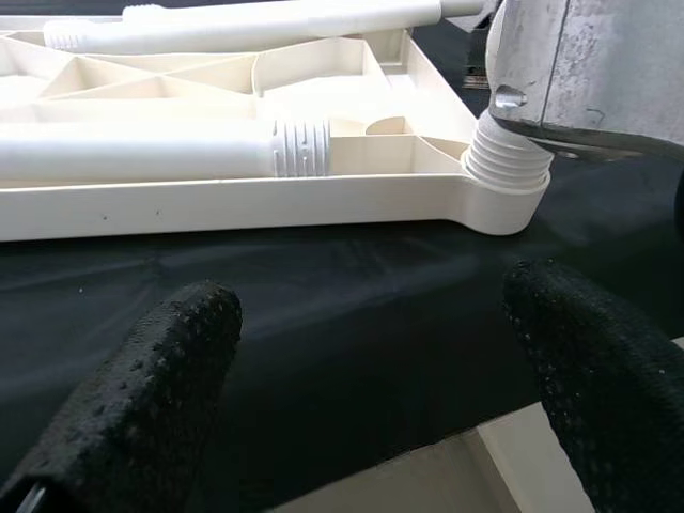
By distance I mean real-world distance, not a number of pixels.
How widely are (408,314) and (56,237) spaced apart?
0.631 ft

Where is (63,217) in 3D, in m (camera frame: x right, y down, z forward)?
(-0.149, -0.021, 0.228)

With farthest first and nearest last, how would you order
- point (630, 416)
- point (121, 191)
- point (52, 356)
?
point (121, 191) → point (52, 356) → point (630, 416)

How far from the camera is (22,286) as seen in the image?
21.3cm

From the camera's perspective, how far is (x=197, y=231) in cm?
24.1

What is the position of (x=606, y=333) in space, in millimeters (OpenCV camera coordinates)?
(42, 12, 70)

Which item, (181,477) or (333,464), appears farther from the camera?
(333,464)

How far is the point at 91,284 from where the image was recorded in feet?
0.702

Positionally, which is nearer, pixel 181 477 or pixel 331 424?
pixel 181 477

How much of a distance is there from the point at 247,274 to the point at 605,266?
20.4cm

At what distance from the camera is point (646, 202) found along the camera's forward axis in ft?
0.965

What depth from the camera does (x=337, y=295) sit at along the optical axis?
0.216 m

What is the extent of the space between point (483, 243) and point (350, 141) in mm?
98

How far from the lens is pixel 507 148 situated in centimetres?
21.9

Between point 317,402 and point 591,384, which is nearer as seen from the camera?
point 591,384

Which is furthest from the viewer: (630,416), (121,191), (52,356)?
(121,191)

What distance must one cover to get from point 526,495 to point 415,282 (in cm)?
67.3

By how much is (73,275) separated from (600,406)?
0.764ft

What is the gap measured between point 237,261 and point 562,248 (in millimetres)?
182

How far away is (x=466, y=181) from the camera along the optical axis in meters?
0.236

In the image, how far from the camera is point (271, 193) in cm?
22.9

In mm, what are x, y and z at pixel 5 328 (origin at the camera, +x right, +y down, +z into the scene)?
(-153, 32, 195)

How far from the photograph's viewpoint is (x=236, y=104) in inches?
12.23
